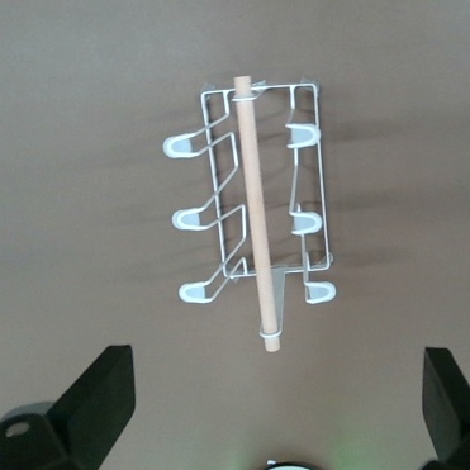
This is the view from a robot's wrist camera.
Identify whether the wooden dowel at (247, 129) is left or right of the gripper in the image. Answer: Left.
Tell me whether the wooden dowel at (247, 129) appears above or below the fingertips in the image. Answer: Above.
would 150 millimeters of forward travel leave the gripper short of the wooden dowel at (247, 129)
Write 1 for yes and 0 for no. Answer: 1
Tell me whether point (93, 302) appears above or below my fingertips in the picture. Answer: Above.
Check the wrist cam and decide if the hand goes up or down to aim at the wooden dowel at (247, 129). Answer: Up.
